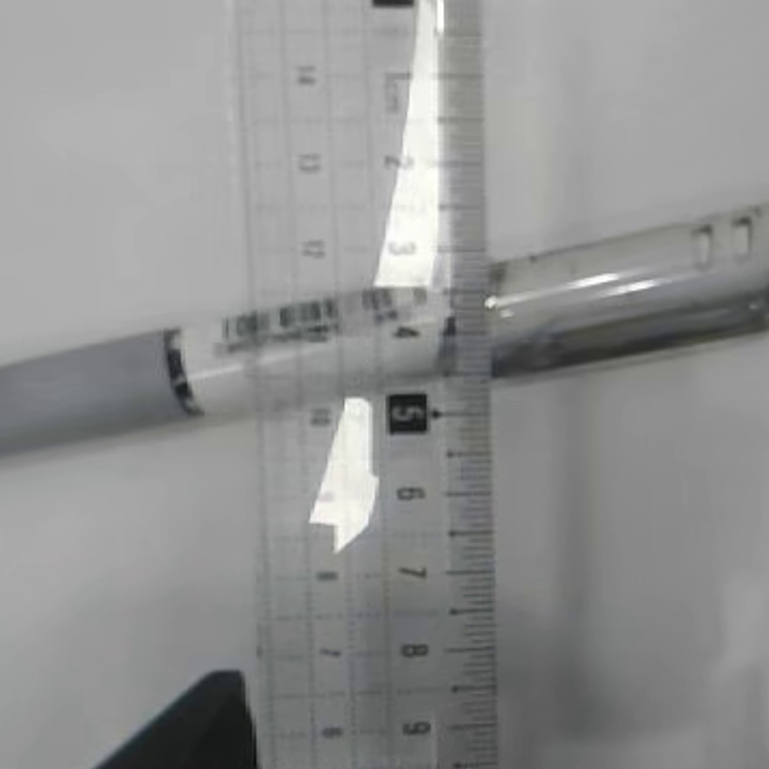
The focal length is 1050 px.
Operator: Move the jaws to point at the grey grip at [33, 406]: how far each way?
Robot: 5.9 centimeters to the left and 2.7 centimeters up
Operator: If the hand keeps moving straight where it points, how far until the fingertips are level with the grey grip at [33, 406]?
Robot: 2.4 centimeters
